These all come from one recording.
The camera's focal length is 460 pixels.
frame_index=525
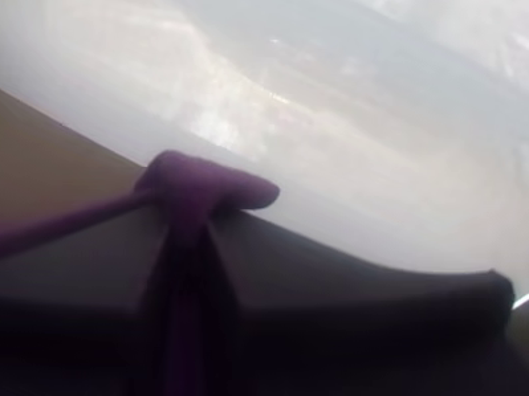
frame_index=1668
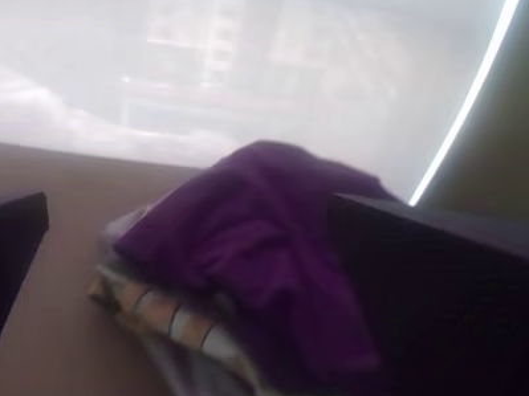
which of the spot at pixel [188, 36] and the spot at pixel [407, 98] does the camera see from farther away The spot at pixel [407, 98]
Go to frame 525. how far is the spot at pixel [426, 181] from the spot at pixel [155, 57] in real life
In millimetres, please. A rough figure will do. 508 mm
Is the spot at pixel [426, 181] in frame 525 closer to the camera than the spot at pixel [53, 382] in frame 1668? No
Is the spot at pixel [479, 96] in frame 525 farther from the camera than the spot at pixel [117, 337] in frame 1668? Yes
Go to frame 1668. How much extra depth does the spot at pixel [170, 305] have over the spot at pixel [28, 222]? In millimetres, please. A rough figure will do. 212 mm
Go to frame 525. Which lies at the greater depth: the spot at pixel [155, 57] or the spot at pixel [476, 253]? The spot at pixel [476, 253]
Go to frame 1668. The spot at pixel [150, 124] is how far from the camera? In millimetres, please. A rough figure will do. 704 mm
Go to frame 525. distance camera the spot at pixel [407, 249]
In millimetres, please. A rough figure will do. 879 mm
